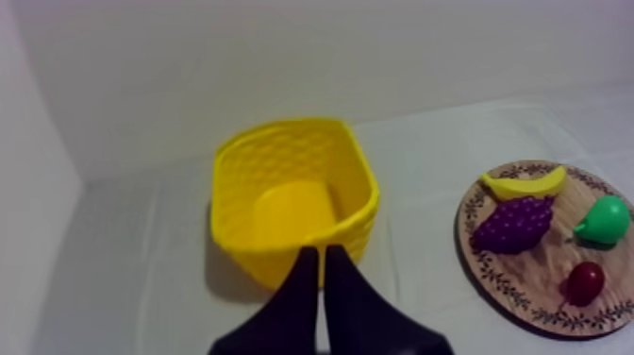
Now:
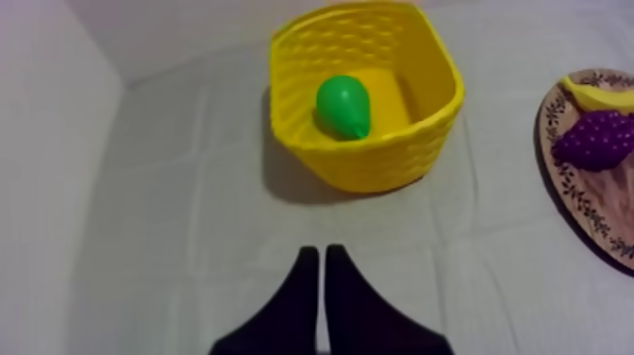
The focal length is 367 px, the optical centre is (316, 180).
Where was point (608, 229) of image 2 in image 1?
[529, 303]
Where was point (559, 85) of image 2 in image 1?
[479, 182]
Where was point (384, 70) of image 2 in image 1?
[316, 181]
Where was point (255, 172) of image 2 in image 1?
[198, 272]
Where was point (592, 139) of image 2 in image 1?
[507, 225]
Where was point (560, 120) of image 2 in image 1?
[479, 213]
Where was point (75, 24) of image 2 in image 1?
[43, 118]
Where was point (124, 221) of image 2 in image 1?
[78, 309]
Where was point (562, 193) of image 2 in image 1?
[481, 277]
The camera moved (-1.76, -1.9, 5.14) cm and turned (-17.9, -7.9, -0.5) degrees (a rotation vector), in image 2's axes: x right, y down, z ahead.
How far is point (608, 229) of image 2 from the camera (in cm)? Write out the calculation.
Match in image 1: (529, 303)
Lens distortion: too large to triangulate
Depth by eye ≈ 30.5 cm
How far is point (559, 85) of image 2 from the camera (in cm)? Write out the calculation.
Match in image 1: (479, 182)
Lens distortion: too large to triangulate
Depth by eye ≈ 41.6 cm
